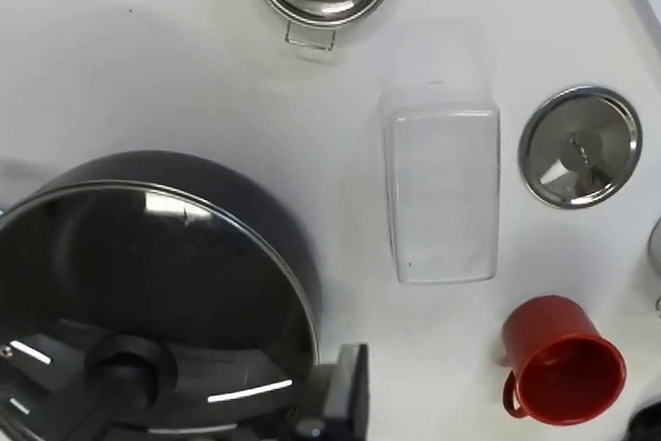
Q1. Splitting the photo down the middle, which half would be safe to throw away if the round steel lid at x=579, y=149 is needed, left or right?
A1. left

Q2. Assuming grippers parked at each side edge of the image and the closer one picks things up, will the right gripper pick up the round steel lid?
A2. yes

